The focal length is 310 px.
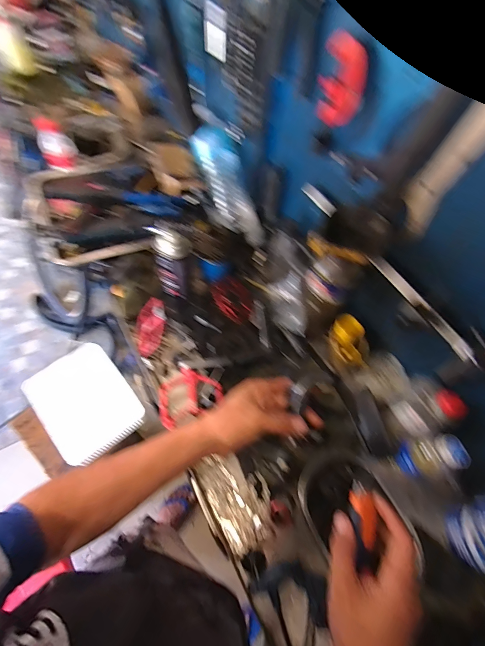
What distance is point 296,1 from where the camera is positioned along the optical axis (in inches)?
18.07

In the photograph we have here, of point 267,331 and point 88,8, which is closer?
point 267,331

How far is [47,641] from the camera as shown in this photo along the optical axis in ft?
0.694

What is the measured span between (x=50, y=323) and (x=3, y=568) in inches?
63.43

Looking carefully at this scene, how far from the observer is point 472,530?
0.476 m

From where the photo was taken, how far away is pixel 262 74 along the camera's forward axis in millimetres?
578

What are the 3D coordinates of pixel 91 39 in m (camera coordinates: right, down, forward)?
(-0.609, -1.148, 1.266)

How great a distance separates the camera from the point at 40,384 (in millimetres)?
1002

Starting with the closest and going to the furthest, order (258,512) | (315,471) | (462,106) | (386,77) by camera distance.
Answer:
(462,106) < (386,77) < (258,512) < (315,471)

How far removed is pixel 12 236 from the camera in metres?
1.914

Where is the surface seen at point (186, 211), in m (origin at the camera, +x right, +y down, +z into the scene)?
(-0.143, -0.285, 0.800)

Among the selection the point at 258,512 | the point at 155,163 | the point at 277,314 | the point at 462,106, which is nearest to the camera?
the point at 462,106

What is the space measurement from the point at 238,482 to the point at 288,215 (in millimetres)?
549

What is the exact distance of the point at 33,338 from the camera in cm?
160.7

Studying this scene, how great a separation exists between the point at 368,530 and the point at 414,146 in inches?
17.97

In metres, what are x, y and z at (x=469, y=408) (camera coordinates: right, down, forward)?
(0.335, 0.127, 0.463)

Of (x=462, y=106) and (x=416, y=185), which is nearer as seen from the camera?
(x=462, y=106)

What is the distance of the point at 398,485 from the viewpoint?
61.8cm

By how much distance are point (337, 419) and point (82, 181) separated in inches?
33.12

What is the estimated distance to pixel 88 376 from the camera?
1058 millimetres

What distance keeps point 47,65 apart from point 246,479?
1744 millimetres

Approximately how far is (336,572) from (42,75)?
184.6cm

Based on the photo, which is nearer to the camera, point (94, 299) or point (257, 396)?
point (257, 396)
